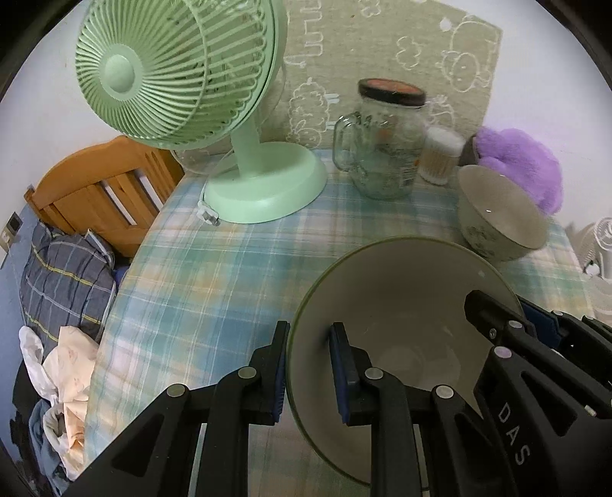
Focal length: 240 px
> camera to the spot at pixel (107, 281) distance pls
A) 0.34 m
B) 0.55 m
B)
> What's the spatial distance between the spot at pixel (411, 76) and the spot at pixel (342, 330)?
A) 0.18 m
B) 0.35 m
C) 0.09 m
B)
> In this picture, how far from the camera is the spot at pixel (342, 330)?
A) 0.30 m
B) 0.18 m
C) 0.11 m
C)
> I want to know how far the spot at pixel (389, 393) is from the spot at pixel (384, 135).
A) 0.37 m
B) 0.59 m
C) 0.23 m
C)
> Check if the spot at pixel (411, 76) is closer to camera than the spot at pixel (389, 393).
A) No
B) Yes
A)
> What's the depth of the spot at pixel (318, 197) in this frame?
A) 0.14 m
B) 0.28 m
B)
